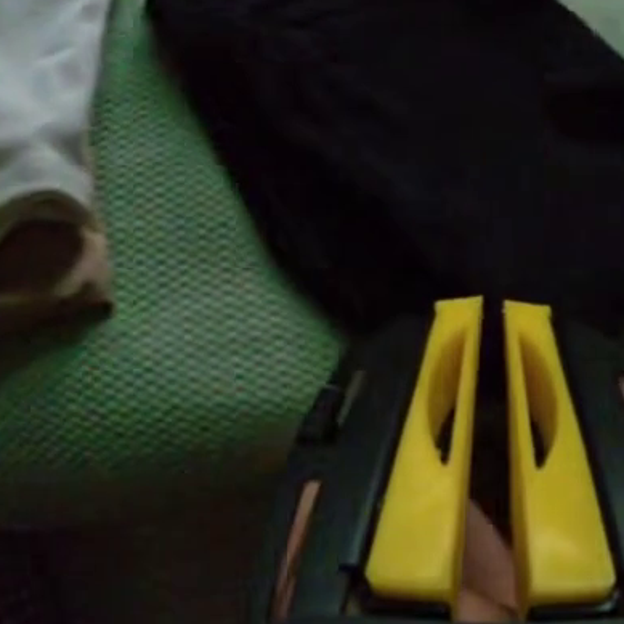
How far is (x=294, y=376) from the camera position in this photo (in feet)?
1.151

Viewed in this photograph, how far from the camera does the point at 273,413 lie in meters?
0.351

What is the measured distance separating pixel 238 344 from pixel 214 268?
0.203ft

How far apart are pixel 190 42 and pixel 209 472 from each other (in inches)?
14.54

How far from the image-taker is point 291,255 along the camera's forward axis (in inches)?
14.19

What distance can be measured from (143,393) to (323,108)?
26.4 centimetres

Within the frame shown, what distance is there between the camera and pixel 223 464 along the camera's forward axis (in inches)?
14.27

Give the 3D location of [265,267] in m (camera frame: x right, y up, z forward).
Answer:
(-0.037, 0.035, 0.366)

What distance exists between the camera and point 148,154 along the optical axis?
1.246ft

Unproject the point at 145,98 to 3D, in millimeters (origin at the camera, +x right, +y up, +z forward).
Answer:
(-163, 185, 388)

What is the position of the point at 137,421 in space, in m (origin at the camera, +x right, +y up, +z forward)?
(-0.140, -0.079, 0.346)

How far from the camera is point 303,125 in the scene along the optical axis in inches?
14.26

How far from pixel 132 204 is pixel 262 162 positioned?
0.371 feet

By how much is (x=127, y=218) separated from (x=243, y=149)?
4.30 inches

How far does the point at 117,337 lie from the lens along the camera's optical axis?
35.2 cm

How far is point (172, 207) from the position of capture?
1.226 ft

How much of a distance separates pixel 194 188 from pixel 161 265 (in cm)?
6.8

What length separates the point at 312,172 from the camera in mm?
357
